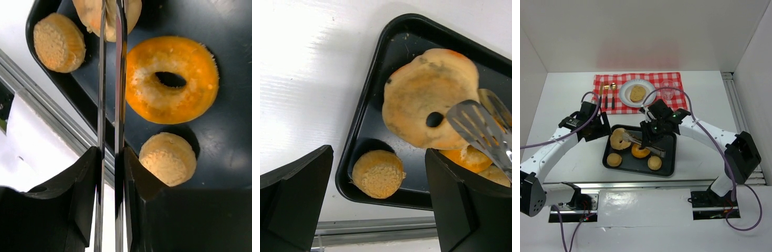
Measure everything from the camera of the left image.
The estimated depth of the point at (x=166, y=82) from the camera is 21.8 cm.
The vector from the point at (x=102, y=170) to the point at (x=189, y=87) has a length of 11.1 cm.
Along the camera's viewing axis, the point at (x=31, y=19) is 25.4 cm out.
The range offset of the point at (x=13, y=183) beyond the point at (x=26, y=77) is 16.3 cm.
The photo places the point at (x=189, y=87) at a depth of 18.8 cm.
Depth comparison of the point at (x=102, y=170) and the point at (x=61, y=147): the farther is the point at (x=61, y=147).
Straight-line distance, the point at (x=26, y=77) to the point at (x=166, y=82): 24.4 cm.
